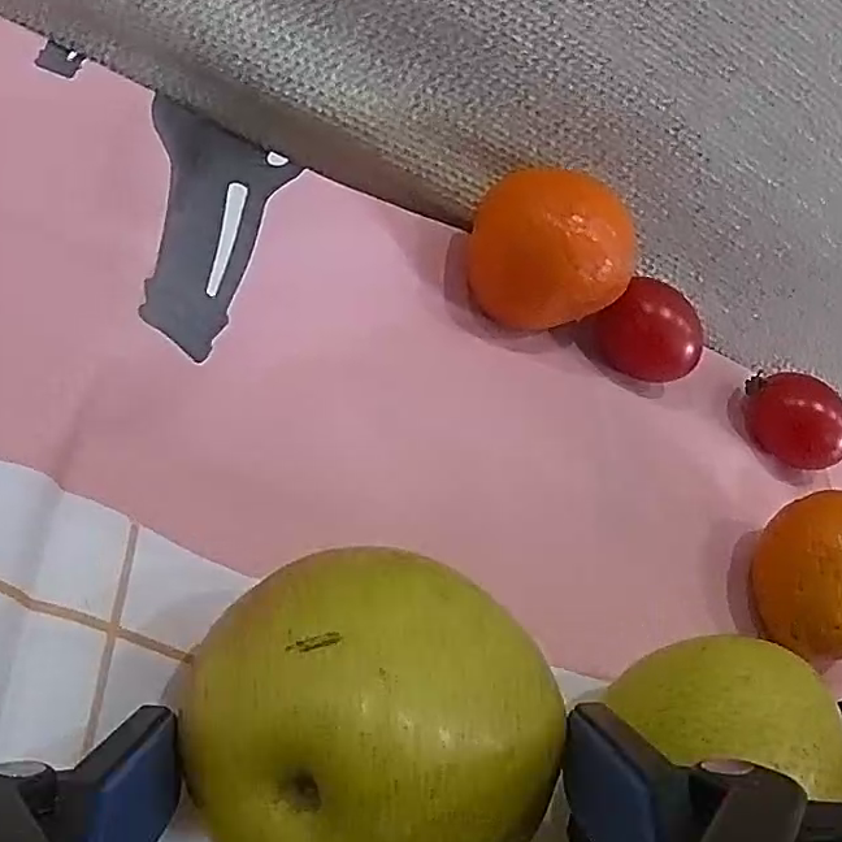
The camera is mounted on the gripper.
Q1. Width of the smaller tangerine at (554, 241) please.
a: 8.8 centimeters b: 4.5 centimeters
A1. b: 4.5 centimeters

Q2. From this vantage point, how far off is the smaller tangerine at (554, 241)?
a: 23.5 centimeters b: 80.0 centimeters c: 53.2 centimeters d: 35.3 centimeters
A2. a: 23.5 centimeters

